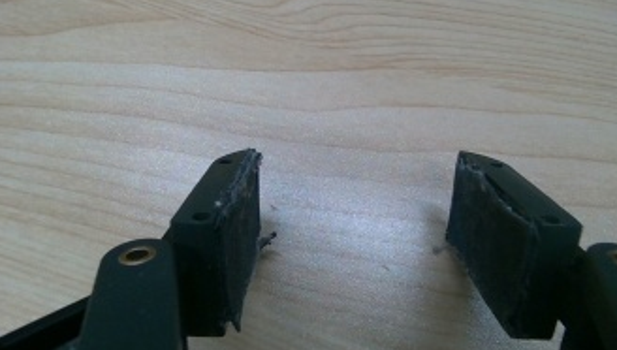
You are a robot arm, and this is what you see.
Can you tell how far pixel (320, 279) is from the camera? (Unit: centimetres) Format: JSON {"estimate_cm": 10.2}
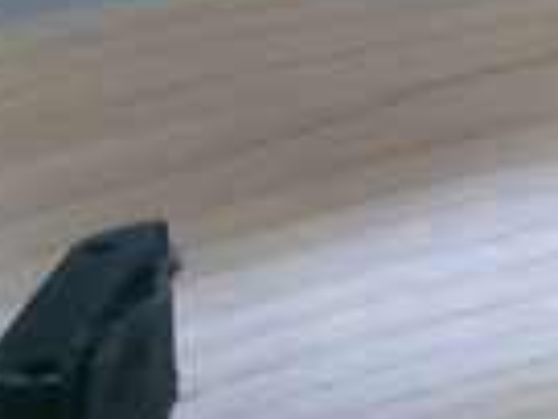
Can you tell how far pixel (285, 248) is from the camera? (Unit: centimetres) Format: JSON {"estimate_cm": 16.5}
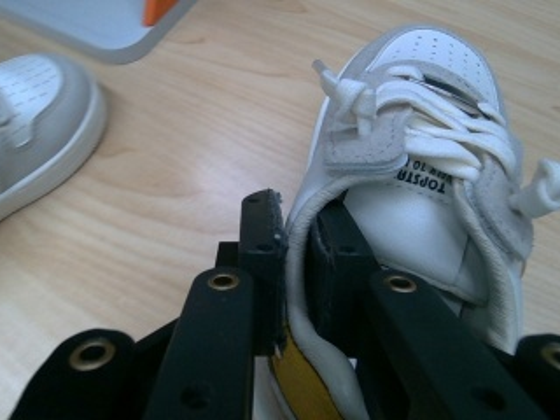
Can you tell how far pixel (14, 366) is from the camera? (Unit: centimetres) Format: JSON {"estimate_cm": 16.3}
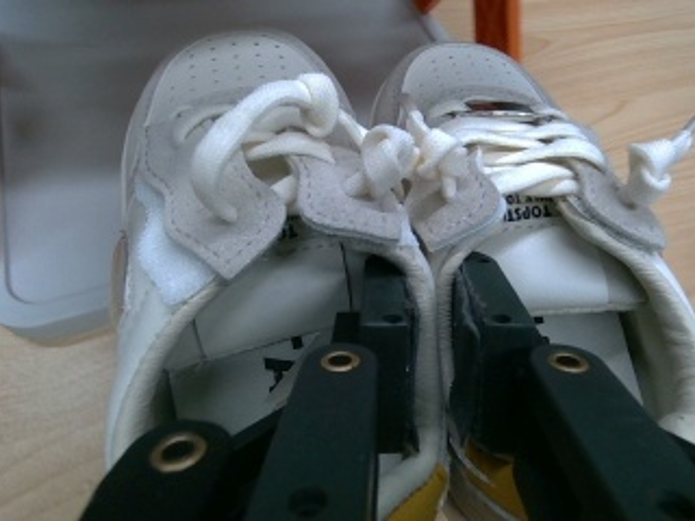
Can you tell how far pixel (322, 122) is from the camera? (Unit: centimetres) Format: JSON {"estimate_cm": 9.9}
